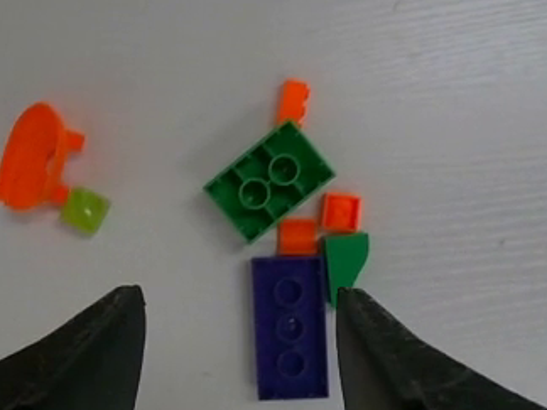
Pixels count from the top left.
From the hand's current position, the dark blue brick is to the right.
From the hand's current position, the legos is to the right.
Moving straight along its axis, the tool tip reaches the level of the legos after 115 mm.
Seen from the camera, the dark blue brick lies at a depth of 295 mm.
